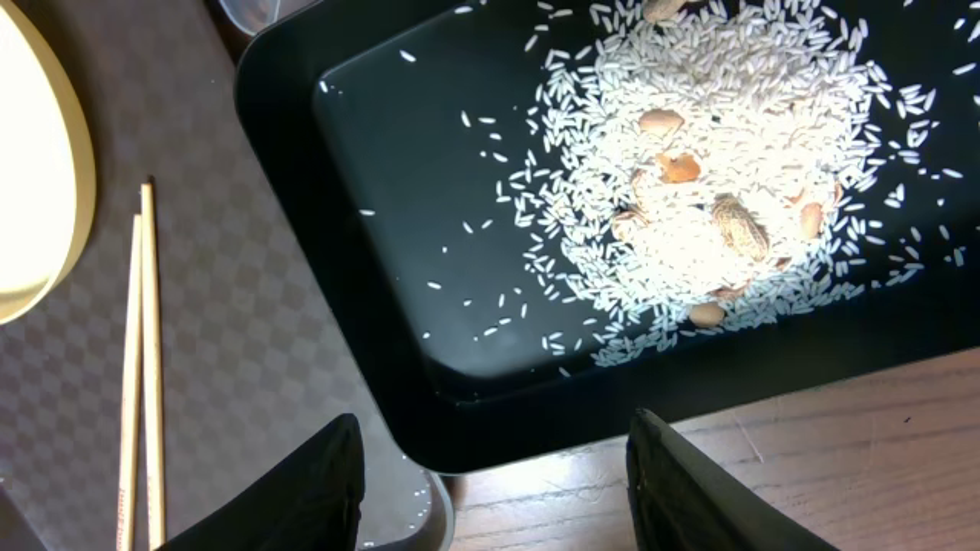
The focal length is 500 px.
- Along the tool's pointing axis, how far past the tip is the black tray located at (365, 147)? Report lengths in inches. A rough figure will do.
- ~6 inches.
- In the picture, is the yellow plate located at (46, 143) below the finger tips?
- No.
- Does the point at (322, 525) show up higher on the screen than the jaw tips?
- No.
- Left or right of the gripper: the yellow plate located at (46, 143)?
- Left.
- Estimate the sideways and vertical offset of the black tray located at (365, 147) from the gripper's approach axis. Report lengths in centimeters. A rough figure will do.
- It's 5 centimeters left and 3 centimeters up.
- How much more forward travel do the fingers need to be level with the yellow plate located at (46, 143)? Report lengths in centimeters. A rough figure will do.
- ~17 centimeters.
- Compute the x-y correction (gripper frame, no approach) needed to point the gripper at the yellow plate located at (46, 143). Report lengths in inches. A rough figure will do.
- Left 9 inches, then up 1 inch.
